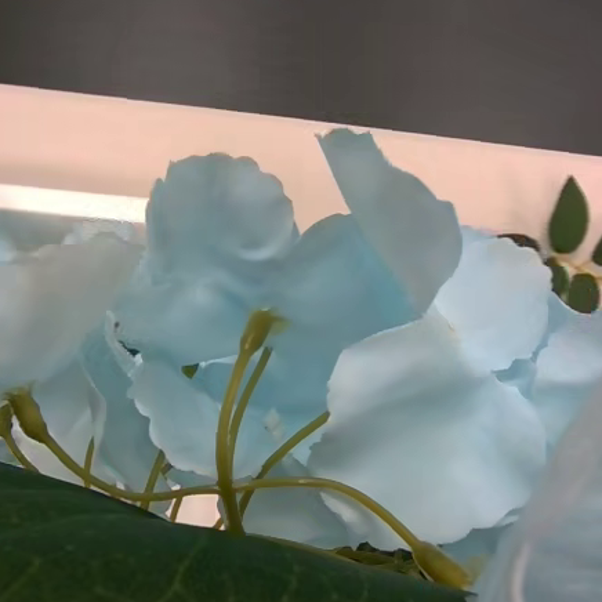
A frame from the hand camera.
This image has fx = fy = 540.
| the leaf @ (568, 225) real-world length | 5.1 centimeters |
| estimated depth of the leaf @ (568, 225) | 43.6 centimeters |
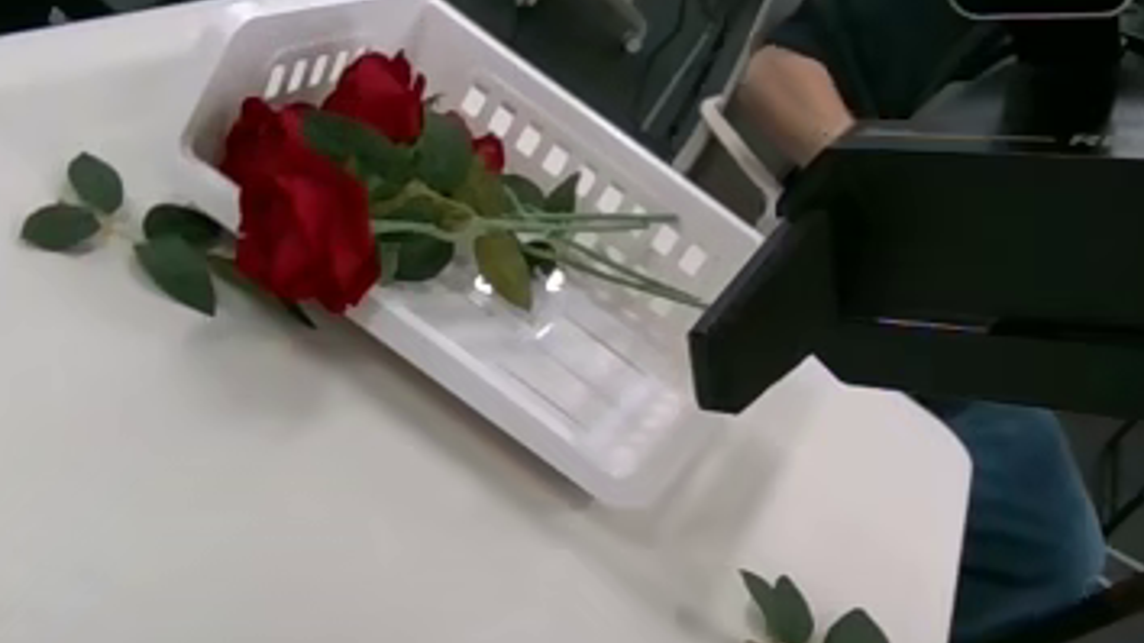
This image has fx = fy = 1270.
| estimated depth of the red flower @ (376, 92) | 76.3 centimeters |
